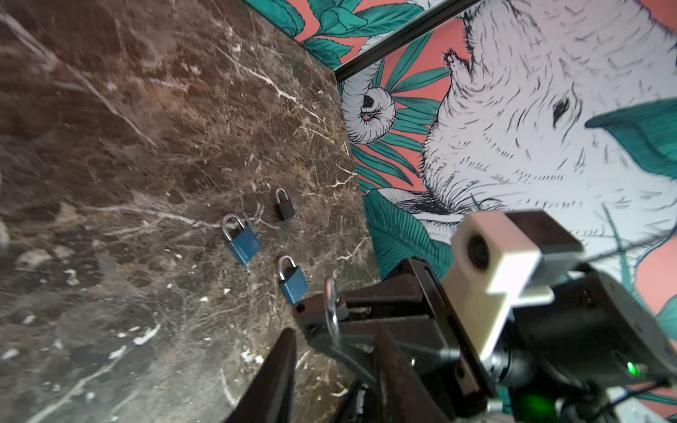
**Are my jaws positioned on the left of the blue padlock at x=245, y=245?**
No.

**Are the robot's fingers to the left of the small black padlock at x=285, y=207?**
No.

